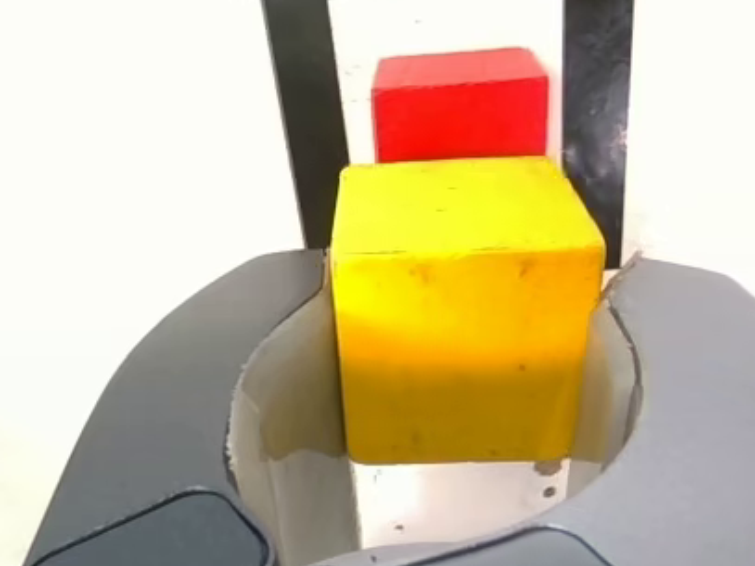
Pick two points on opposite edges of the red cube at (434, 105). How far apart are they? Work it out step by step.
Real size ≈ 3.9 cm
Opposite edges: (374, 109), (546, 100)
Size in pixels = √((546 − 374)² + (109 − 100)²) = 172 px
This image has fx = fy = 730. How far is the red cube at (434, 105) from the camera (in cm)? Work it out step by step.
Distance from the camera = focal length × real size / size in pixels = 730 × 3.9 / 172 = 16.6 cm
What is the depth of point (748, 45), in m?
0.19
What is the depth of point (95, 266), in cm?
24.1
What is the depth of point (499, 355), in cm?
10.5
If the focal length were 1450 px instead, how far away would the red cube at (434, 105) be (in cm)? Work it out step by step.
Distance from the camera = focal length × real size / size in pixels = 1450 × 3.9 / 172 = 32.9 cm
